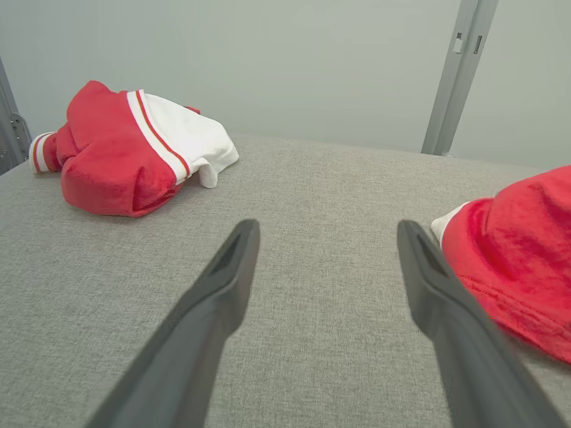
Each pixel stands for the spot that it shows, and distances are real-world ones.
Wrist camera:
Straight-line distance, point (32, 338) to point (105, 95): 0.25 meters.
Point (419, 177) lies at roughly 0.39 meters from the camera.
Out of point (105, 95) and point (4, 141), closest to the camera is point (105, 95).
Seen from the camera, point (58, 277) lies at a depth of 0.25 meters.
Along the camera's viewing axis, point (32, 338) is 0.21 meters out.
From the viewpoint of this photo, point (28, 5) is 0.71 meters away.
